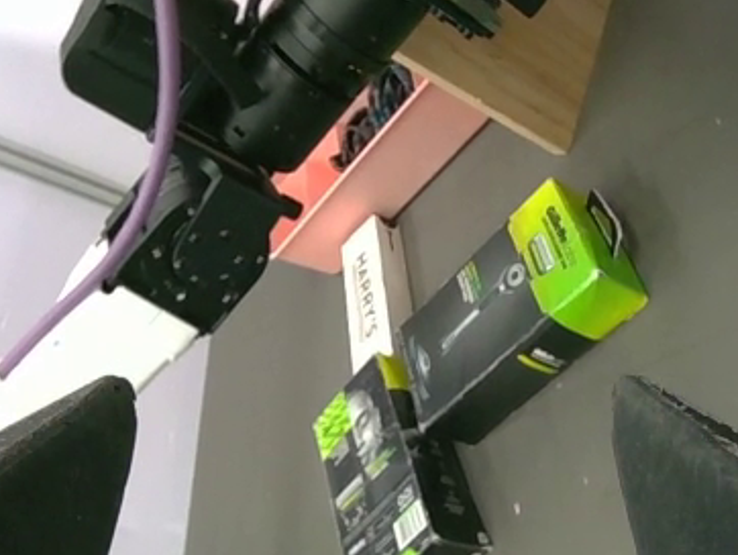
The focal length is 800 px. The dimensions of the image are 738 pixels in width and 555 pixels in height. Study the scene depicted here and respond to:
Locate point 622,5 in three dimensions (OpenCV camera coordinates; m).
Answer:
(0.205, -0.219, 0.637)

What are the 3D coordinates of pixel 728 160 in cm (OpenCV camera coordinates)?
(23.0, -7.5, 50.2)

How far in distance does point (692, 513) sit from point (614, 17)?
1.977 ft

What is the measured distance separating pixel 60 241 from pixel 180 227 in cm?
84.3

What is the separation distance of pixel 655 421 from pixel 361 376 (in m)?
0.549

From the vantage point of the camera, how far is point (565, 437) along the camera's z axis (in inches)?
21.14

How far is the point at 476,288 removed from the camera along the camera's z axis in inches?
23.10

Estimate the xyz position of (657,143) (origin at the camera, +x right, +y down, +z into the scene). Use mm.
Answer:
(203, -94, 557)

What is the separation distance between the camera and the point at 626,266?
521 millimetres

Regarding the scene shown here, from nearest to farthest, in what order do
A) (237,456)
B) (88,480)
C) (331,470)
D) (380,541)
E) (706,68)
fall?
(88,480) < (706,68) < (380,541) < (331,470) < (237,456)

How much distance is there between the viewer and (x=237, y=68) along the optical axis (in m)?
0.347

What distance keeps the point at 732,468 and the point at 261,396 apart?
0.855 m

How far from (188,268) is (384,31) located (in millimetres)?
137

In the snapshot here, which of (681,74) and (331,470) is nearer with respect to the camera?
(681,74)

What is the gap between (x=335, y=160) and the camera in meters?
0.792

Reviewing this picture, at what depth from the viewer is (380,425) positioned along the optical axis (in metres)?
0.625

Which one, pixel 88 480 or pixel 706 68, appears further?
pixel 706 68

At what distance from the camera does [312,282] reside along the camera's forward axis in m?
0.919

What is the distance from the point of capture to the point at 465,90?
0.578 m

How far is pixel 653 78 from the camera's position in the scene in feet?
1.910

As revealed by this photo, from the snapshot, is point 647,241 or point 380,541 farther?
point 380,541

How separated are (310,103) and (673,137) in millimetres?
303

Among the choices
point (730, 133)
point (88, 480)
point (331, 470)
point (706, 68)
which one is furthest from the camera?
point (331, 470)
